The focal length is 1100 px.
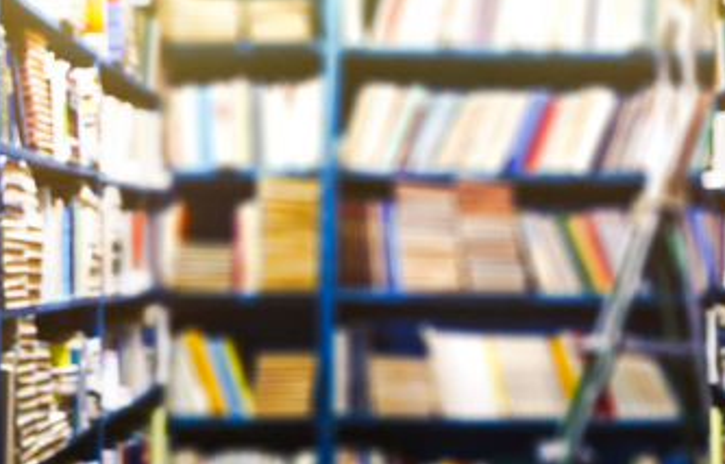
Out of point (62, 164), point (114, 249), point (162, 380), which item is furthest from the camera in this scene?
point (162, 380)

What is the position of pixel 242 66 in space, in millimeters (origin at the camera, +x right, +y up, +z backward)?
(-368, 511, -3492)

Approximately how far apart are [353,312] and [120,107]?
1.29m

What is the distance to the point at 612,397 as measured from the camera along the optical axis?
3171mm

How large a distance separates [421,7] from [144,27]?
32.2 inches

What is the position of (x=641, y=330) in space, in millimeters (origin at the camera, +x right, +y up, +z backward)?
(849, -298, -3306)

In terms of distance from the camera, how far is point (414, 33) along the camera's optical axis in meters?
3.24

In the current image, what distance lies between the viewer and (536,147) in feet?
10.5

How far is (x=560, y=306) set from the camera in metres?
3.41

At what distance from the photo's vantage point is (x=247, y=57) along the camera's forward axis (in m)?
3.44

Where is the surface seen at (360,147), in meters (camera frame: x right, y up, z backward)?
(0.00, 0.25, -3.24)

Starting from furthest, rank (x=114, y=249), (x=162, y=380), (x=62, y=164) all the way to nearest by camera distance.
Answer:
1. (x=162, y=380)
2. (x=114, y=249)
3. (x=62, y=164)

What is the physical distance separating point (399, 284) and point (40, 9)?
1.57m

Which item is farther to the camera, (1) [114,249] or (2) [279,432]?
(2) [279,432]

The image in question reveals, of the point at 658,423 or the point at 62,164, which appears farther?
the point at 658,423

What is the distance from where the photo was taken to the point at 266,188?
10.4ft

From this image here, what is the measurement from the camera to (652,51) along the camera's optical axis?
318 centimetres

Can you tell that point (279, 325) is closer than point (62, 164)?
No

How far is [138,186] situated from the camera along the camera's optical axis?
267cm

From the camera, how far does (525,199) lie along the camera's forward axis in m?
3.47

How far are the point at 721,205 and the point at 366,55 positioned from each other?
152 cm

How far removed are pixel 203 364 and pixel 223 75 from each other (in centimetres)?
92

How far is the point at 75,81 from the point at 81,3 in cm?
16
